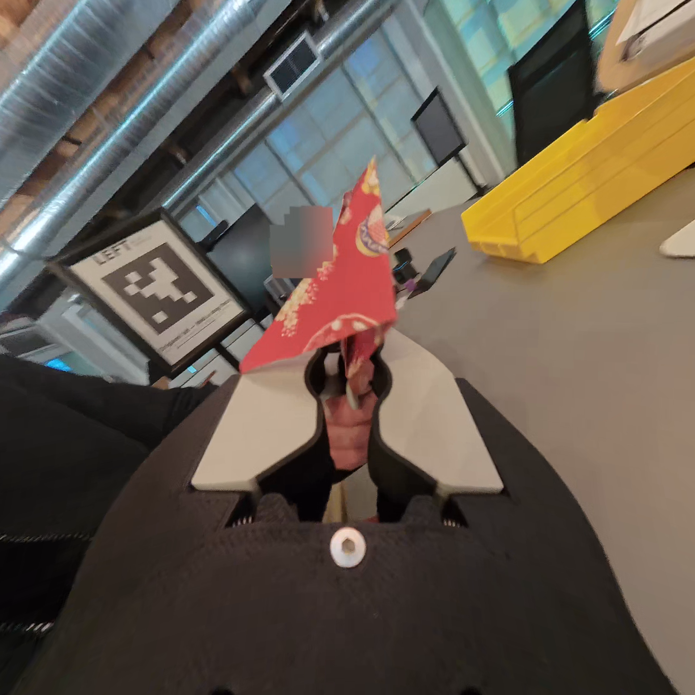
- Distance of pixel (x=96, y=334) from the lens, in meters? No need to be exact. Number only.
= 4.58
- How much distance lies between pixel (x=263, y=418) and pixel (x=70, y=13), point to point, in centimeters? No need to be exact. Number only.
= 311
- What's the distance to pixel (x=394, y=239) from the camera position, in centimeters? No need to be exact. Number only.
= 183
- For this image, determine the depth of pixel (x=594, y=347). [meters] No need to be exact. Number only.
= 0.26
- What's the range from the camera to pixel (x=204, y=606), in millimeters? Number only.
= 43
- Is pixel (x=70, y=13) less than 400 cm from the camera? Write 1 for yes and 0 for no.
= 1
